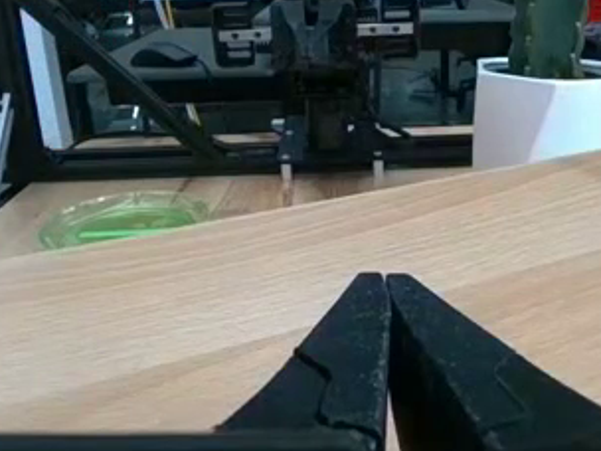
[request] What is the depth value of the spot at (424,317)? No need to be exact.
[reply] approx. 3 inches
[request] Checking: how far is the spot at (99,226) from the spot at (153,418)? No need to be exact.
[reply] approx. 20 inches
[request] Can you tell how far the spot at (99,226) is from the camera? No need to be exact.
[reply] approx. 25 inches
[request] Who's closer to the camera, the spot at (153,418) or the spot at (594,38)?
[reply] the spot at (153,418)
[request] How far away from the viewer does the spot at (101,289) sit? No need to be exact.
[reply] approx. 9 inches
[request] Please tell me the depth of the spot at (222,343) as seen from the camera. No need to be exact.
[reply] approx. 8 inches
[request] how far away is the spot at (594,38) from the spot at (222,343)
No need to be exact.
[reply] approx. 102 inches
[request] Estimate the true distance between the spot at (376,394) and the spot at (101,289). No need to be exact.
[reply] approx. 7 inches
